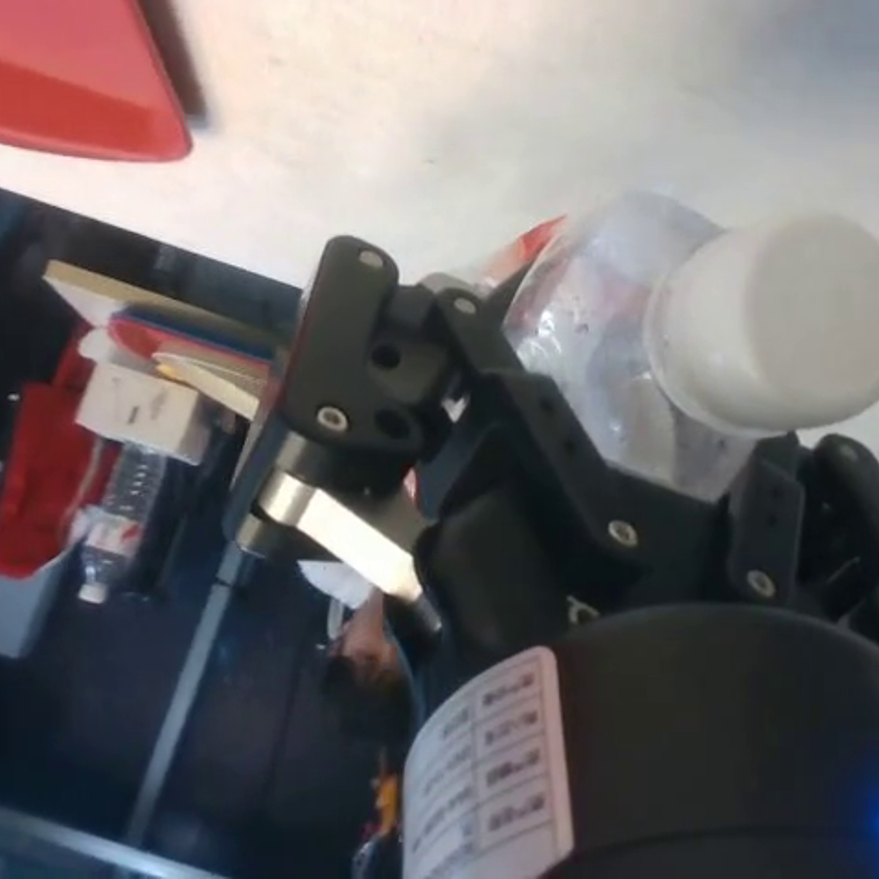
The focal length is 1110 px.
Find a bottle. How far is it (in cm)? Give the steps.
Location: (113, 543)
Opposite edges: (90, 600), (149, 452)
Size in the image = sqrt((149 - 90)^2 + (600 - 452)^2) = 159 px
Real size: about 22.4 cm
Depth = focal length * real size / size in the image = 1110 * 22.4 / 159 = 156.4 cm
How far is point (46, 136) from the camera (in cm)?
48.7
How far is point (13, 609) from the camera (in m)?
4.300
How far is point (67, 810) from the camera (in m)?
4.150
